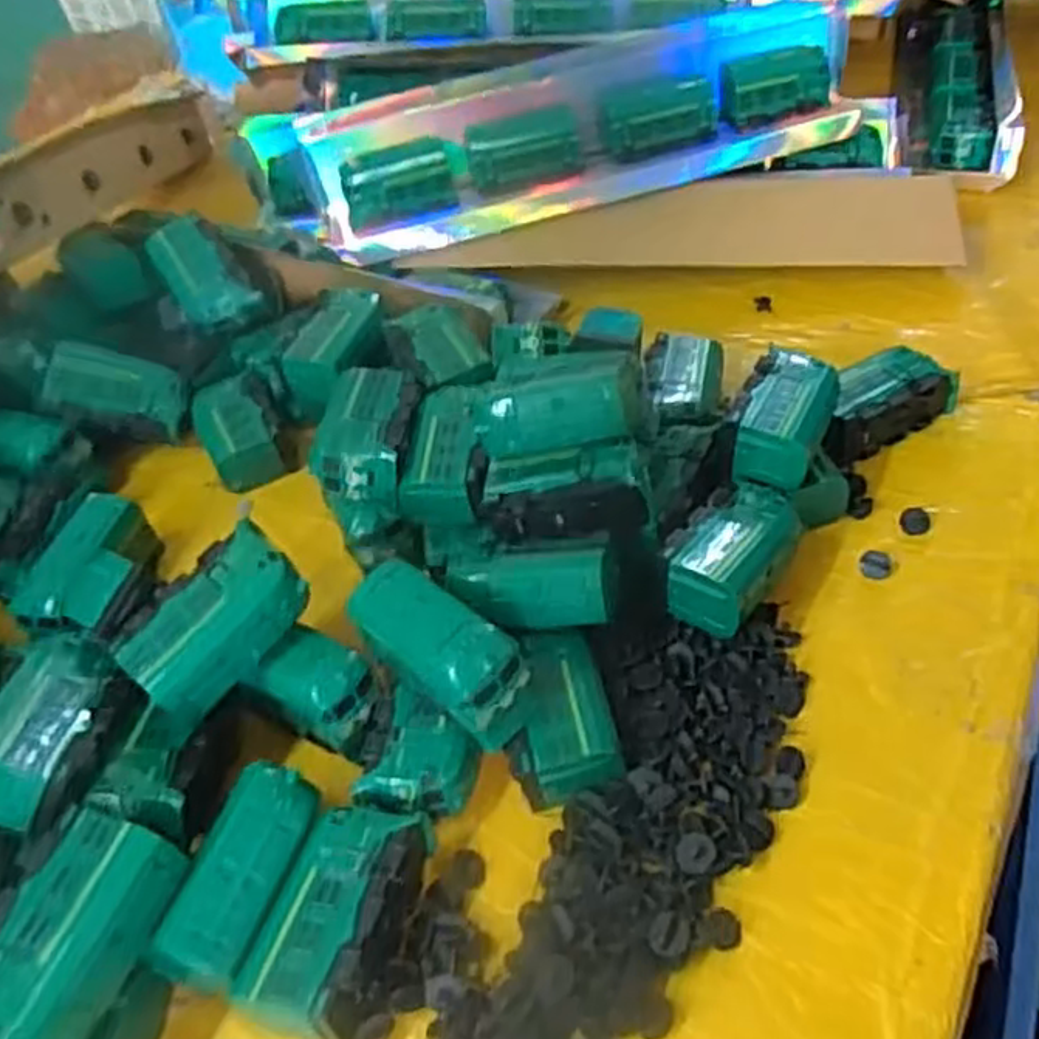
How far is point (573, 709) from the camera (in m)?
0.48
